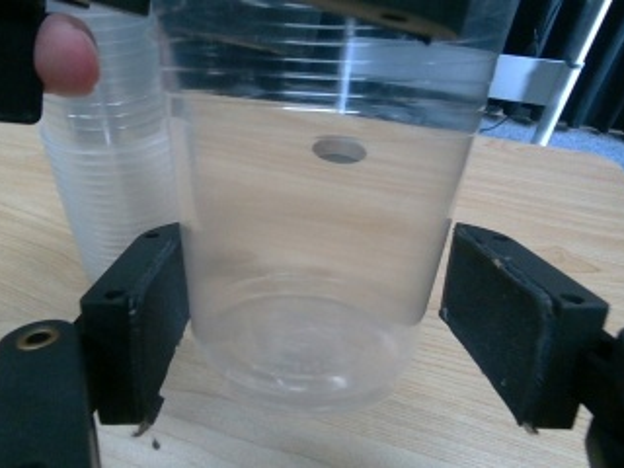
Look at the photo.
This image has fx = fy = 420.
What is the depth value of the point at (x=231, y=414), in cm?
It's about 18.5 cm away.
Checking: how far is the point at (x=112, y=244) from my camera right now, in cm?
About 20.8 cm.
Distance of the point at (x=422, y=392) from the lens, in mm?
Its depth is about 203 mm.
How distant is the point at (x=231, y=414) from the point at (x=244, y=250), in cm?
It's about 13.0 cm.
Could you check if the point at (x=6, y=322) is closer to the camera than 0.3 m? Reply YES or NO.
YES
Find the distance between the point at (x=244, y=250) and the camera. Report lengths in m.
Approximately 0.082 m.
